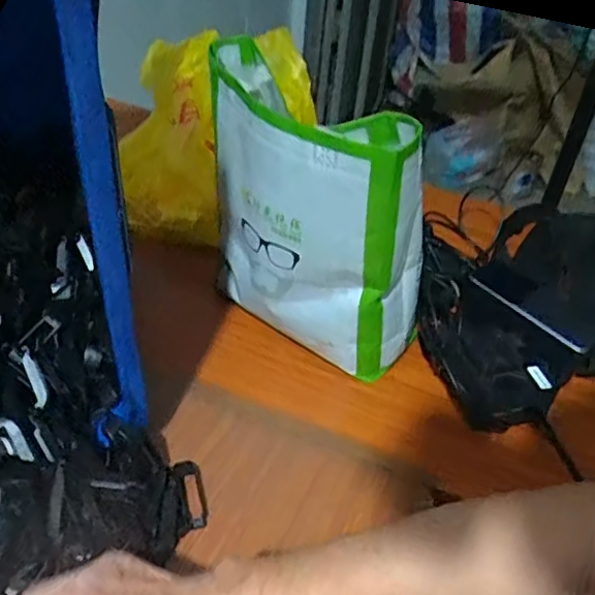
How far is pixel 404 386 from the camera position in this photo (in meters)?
0.567

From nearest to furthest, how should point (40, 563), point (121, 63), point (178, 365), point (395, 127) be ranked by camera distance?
1. point (40, 563)
2. point (395, 127)
3. point (178, 365)
4. point (121, 63)

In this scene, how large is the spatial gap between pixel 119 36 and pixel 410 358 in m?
0.853

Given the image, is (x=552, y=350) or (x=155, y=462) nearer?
(x=155, y=462)

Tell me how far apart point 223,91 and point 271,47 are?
15.69 inches

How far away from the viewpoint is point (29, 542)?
375mm

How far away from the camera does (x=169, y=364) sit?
0.620 metres

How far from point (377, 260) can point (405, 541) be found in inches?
8.73

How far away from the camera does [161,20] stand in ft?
3.414

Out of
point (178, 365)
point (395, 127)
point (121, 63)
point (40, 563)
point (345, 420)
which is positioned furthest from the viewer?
point (121, 63)

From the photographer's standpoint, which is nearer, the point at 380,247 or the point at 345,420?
the point at 380,247

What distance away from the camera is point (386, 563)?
309 mm

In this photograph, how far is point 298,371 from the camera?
0.567 meters

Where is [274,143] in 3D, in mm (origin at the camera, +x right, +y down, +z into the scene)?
(-17, -113, 445)

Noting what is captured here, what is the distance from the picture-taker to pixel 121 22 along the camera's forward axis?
109.9cm

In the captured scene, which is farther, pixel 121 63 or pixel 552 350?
pixel 121 63

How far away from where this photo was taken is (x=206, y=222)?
70.3 cm

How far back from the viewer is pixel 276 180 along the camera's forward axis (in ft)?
1.518

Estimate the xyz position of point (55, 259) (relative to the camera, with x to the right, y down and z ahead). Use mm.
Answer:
(-212, -33, 535)

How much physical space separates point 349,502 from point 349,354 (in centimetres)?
13.5

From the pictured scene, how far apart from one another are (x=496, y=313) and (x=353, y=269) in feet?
0.606

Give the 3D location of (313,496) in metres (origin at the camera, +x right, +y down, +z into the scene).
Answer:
(0.012, 0.154, 0.473)
